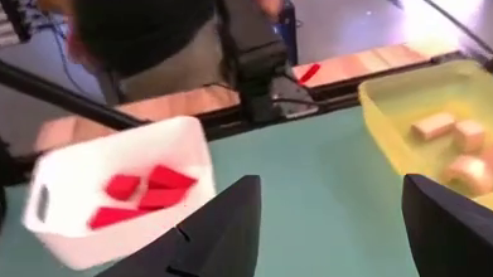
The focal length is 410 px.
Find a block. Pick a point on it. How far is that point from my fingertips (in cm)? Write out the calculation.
Where the fingertips would meet: at (342, 196), depth ≈ 10.9 cm
Block: at (167, 179), depth ≈ 53.0 cm
Forward = object depth - fingertip depth = 53.0 - 10.9 = 42.1 cm
Right of the fingertips ≈ -18.5 cm
Down from the fingertips ≈ 5.0 cm
Distance = √(forward² + right² + down²) = √(42.1² + (-18.5)² + 5.0²) = 46.3 cm
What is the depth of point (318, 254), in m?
0.447
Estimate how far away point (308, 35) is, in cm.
293.3
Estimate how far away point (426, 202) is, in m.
0.091
